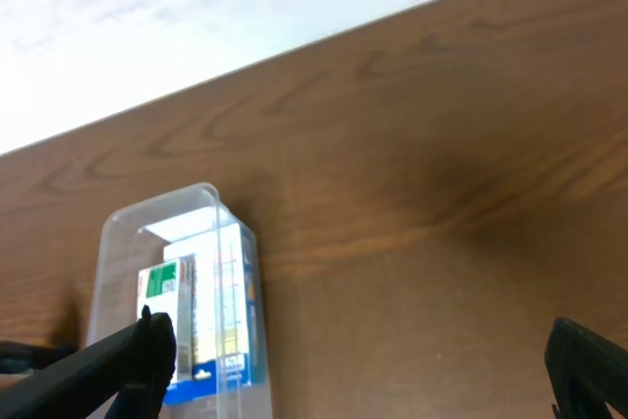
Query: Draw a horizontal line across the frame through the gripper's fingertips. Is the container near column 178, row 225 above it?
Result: yes
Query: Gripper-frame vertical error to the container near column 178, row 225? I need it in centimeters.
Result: 12.3 cm down
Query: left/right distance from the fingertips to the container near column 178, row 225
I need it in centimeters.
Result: 20.6 cm to the left
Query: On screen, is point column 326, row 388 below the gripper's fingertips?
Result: yes
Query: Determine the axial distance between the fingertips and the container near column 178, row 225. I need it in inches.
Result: 12.0 in
